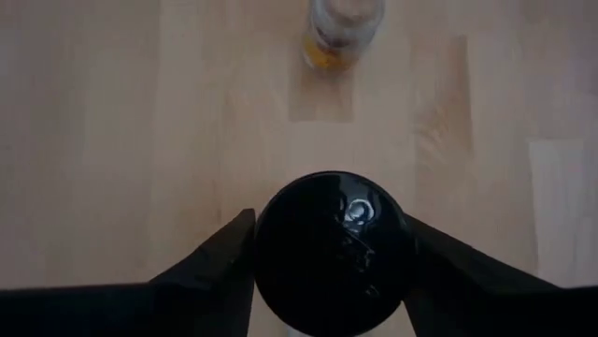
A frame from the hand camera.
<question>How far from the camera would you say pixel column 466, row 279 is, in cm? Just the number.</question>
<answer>6.2</answer>
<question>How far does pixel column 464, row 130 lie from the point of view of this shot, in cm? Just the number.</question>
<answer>21.7</answer>
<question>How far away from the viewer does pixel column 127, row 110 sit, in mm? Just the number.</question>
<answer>196</answer>
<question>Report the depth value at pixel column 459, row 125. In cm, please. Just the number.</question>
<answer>21.7</answer>
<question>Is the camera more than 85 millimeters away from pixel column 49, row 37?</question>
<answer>Yes</answer>
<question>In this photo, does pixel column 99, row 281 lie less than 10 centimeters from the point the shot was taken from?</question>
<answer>No</answer>
